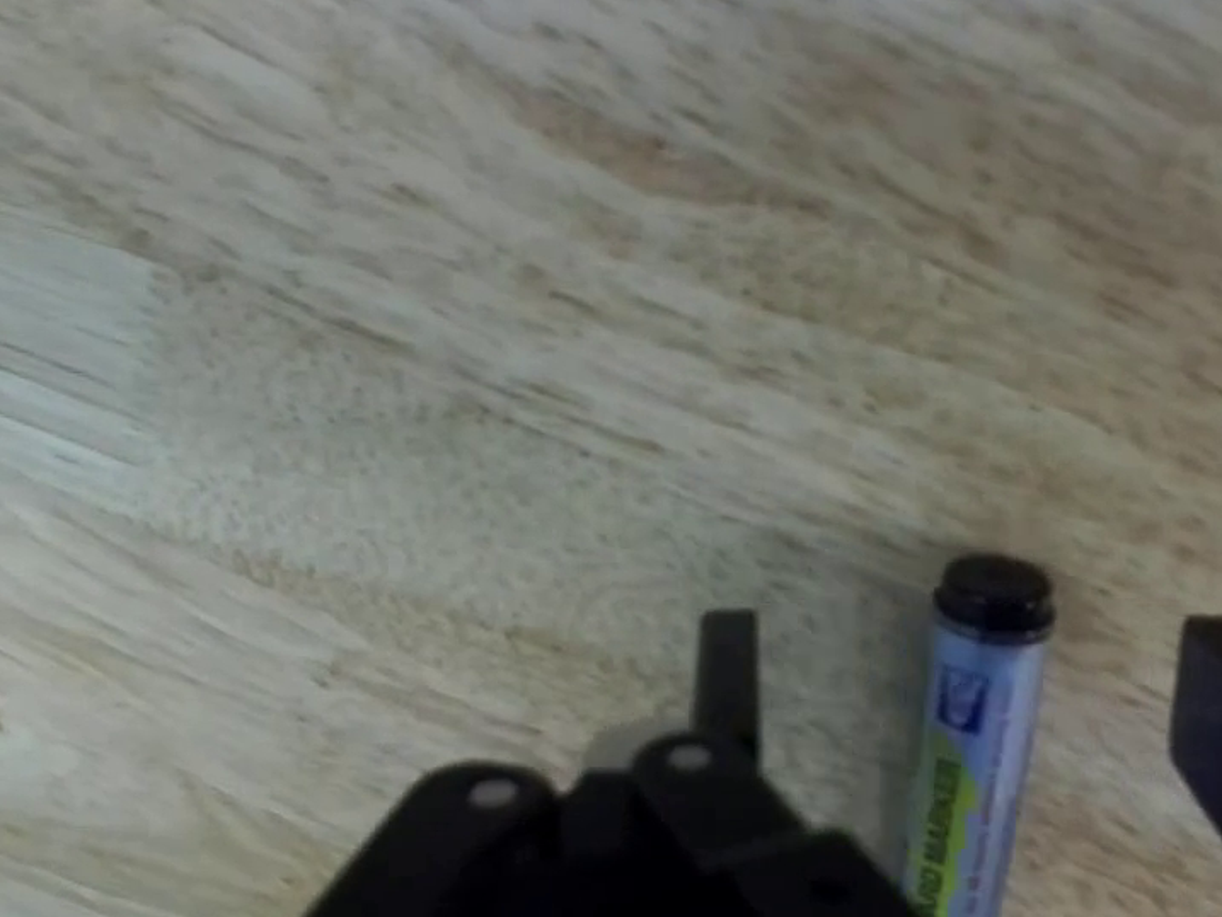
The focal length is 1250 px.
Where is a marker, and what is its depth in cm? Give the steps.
Location: (996, 588)
Opposite edges: (923, 743), (1027, 761)
Apparent size = √((1027 − 923)² + (761 − 743)²) = 106 px
Real size ≈ 1.7 cm
Depth = focal length × real size / apparent size = 1250 × 1.7 / 106 = 20.0 cm
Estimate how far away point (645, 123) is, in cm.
18.1
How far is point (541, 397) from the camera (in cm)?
20.2
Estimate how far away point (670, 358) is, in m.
0.195
